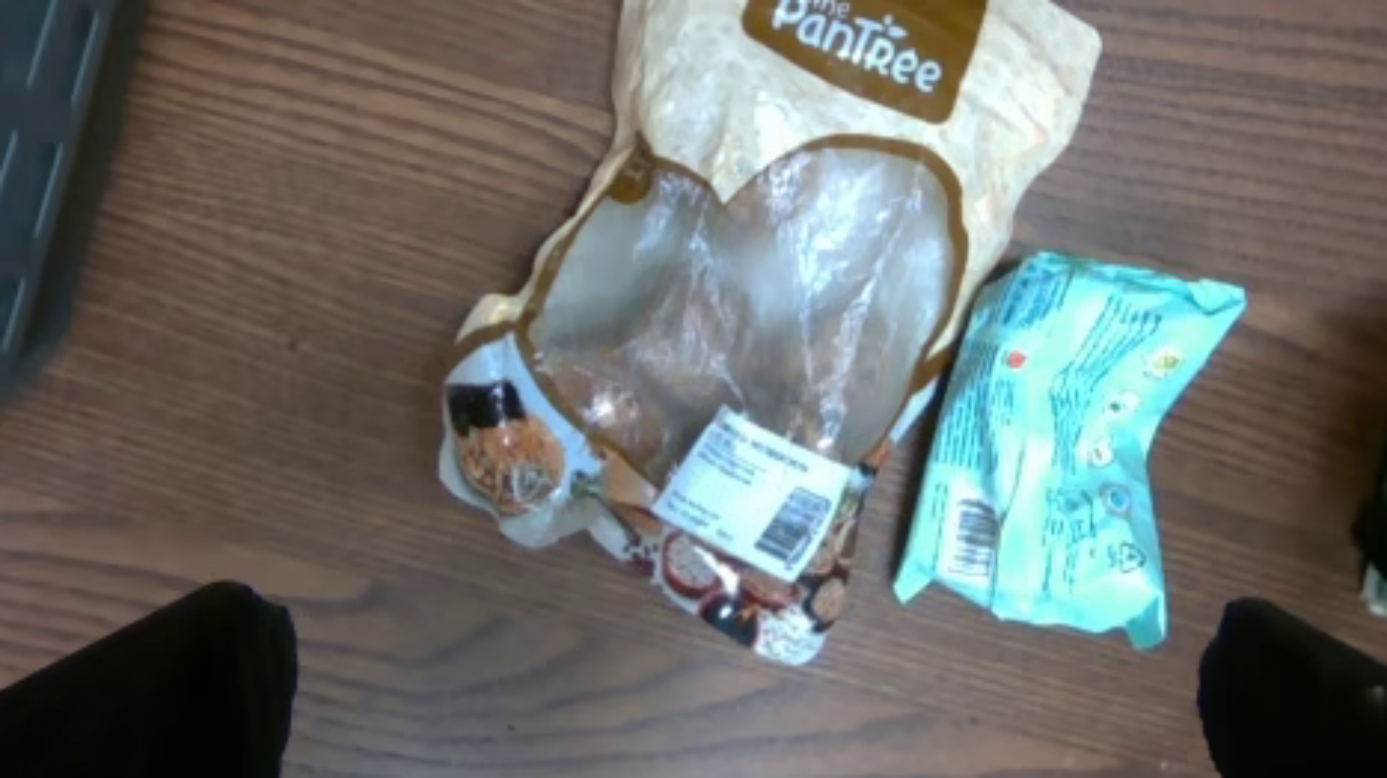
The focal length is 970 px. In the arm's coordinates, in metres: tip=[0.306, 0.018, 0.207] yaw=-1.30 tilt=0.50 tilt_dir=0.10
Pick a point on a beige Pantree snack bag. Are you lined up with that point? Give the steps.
Beige Pantree snack bag: pixel (687, 387)
Where the gripper would land: (675, 440)
Offset right in the image ≈ 0.003 m
Offset up in the image ≈ 0.016 m
Image right, in the arm's axes = (cos(yaw), sin(yaw)) = (cos(-1.30), sin(-1.30)) = (0.267, -0.964)
Image up, in the arm's axes = (-sin(yaw), cos(yaw)) = (0.964, 0.267)
Move = offset right × image right + offset up × image up = 0.003 × (0.267, -0.964) + 0.016 × (0.964, 0.267) = (0.016, 0.001) m
New position = tip + move = (0.306, 0.018) + (0.016, 0.001) = (0.322, 0.019) m
Length of the move = √(0.016² + 0.001²) = 0.016 m
Lined up (within 0.02 m)? 0.016 < 0.02, so yes
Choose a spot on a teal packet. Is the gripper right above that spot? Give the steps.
Teal packet: pixel (1088, 342)
Where the gripper would land: (675, 440)
Offset right in the image ≈ 0.122 m
Offset up in the image ≈ 0.031 m
Image right, in the arm's axes = (cos(yaw), sin(yaw)) = (cos(-1.30), sin(-1.30)) = (0.267, -0.964)
Image up, in the arm's axes = (-sin(yaw), cos(yaw)) = (0.964, 0.267)
Move = offset right × image right + offset up × image up = 0.122 × (0.267, -0.964) + 0.031 × (0.964, 0.267) = (0.062, -0.109) m
New position = tip + move = (0.306, 0.018) + (0.062, -0.109) = (0.368, -0.091) m
Length of the move = √(0.062² + (-0.109)²) = 0.125 m
Lined up (within 0.02 m)? 0.125 ≥ 0.02, so no
